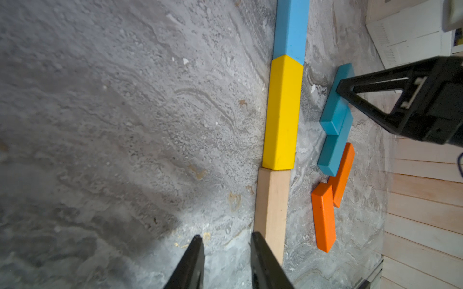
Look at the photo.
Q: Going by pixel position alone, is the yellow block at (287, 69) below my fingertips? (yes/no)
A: No.
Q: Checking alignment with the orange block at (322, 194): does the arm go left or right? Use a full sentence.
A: To grasp the orange block at (322, 194), the jaws have to slide right.
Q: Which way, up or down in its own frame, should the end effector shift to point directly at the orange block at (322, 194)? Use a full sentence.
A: To aim directly at the orange block at (322, 194), the end effector must shift, in its own frame, down.
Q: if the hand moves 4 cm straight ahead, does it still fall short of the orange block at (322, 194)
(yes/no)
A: yes
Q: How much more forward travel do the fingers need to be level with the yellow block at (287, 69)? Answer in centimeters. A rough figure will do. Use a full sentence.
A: In the pointing direction, the distance still to close between the jaws and the yellow block at (287, 69) is 8 cm.
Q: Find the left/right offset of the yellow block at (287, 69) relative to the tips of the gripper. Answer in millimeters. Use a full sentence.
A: To be in line with the yellow block at (287, 69), the fingertips should slide 49 mm to the right.
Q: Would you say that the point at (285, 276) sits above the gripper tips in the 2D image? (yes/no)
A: No.
